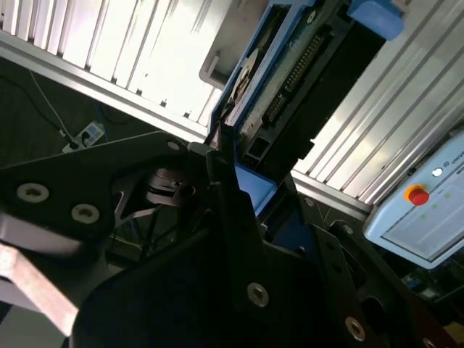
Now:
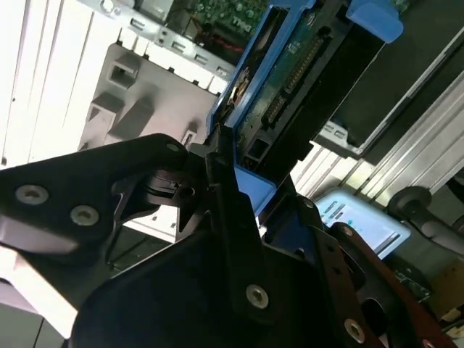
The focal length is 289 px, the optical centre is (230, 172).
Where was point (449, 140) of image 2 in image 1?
out of view
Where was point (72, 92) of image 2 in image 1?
out of view
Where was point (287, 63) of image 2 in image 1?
moved
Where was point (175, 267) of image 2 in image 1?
on the gripper
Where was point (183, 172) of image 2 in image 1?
on the gripper
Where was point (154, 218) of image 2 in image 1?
hidden
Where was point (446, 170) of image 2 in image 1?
out of view
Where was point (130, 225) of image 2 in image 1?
hidden
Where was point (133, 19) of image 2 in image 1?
out of view
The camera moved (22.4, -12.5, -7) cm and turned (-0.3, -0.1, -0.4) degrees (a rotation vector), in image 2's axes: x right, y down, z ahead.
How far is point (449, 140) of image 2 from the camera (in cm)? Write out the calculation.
In image 1: out of view, so can't triangulate
Estimated depth ~ 49.7 cm
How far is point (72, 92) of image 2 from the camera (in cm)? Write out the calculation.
In image 1: out of view, so can't triangulate
Estimated depth ~ 44.1 cm
